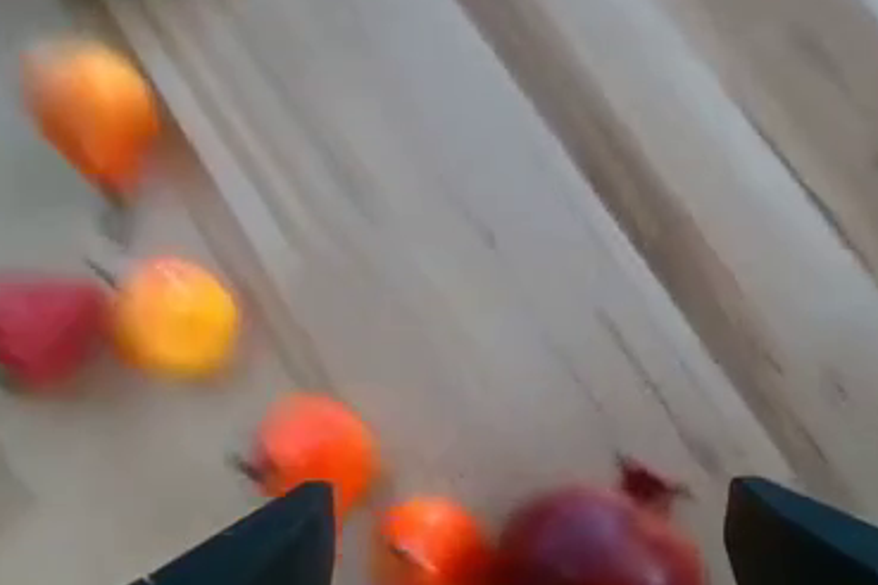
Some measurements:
Prompt: Seen from my wrist camera, is the dark red pomegranate seen at x=596, y=562 above or below my line, and how far?
A) down: 3.7 centimetres
B) up: 3.7 centimetres
Response: A) down: 3.7 centimetres

Prompt: how far till the fingertips are even with the red fruit seen at x=32, y=317
A) 4.6 centimetres
B) 9.9 centimetres
Response: B) 9.9 centimetres

Prompt: Looking at the image, how far left or right of the fingertips is the red fruit seen at x=32, y=317?
A) left: 12.8 centimetres
B) right: 12.8 centimetres
Response: A) left: 12.8 centimetres

